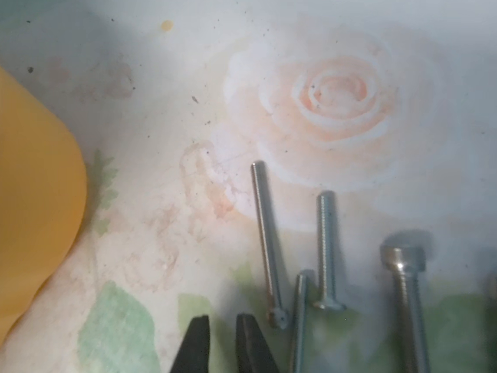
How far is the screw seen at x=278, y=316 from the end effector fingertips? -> The screw seen at x=278, y=316 is 2.3 cm away.
